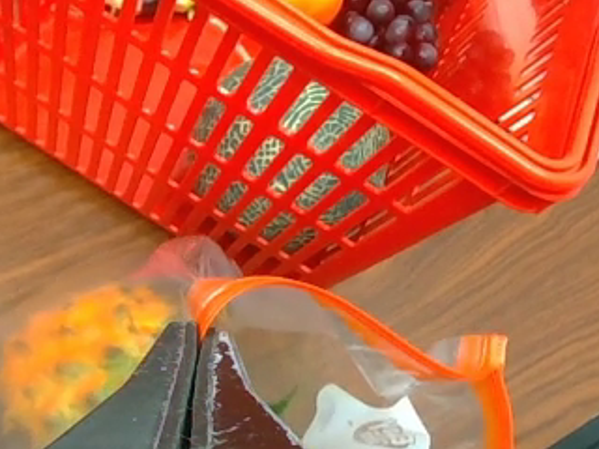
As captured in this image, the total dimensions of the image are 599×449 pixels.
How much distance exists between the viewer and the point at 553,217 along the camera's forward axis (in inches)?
24.53

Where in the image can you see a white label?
[369,438]

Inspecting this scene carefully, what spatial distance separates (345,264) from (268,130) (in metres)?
0.10

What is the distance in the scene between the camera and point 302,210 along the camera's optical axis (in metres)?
0.36

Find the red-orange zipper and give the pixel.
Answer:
[379, 330]

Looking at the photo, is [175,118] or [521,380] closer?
[175,118]

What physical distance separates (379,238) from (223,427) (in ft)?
0.87

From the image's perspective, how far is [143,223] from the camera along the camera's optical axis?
0.46 m

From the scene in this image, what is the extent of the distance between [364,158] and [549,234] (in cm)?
34.3

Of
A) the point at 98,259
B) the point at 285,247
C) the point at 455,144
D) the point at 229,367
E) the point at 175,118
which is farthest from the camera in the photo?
the point at 98,259

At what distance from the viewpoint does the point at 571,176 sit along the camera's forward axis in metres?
0.27

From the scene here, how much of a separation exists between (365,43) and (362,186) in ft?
0.84

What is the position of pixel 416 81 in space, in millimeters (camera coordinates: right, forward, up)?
(41, 263, 51)

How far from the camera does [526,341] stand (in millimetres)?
550

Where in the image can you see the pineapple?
(79, 354)

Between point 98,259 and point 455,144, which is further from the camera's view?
point 98,259

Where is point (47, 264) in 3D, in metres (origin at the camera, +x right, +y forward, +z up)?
(-0.150, 0.424, -0.024)

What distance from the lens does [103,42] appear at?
1.106ft

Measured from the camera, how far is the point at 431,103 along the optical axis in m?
0.26

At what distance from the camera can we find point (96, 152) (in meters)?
0.41
